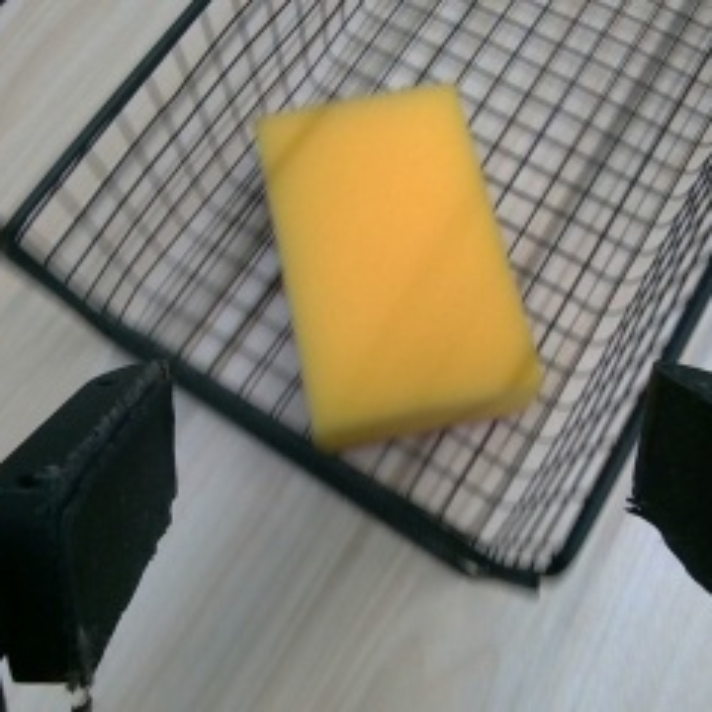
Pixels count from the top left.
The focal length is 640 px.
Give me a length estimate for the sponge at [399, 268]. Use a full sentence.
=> At its longest, the sponge at [399, 268] measures roughly 10.9 centimetres.
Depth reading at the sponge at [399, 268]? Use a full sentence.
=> The image puts the sponge at [399, 268] at a depth of 19.1 centimetres.
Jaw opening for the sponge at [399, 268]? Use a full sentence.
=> The estimated width of the sponge at [399, 268] is 6.7 centimetres.
